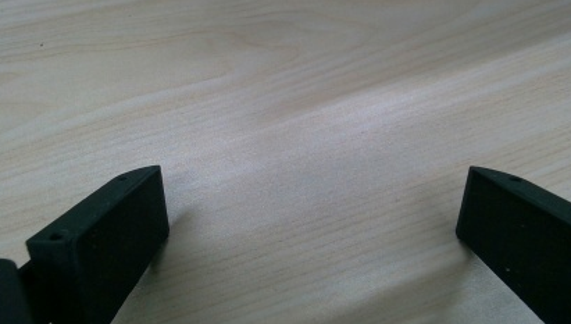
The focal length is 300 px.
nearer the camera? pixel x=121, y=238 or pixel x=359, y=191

Pixel x=121, y=238.

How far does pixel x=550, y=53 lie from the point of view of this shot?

7 inches.

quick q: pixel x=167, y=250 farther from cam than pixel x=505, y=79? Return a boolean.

False

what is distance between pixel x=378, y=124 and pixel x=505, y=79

3 inches.

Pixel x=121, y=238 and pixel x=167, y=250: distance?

2 inches.

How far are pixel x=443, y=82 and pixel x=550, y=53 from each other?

3 inches.

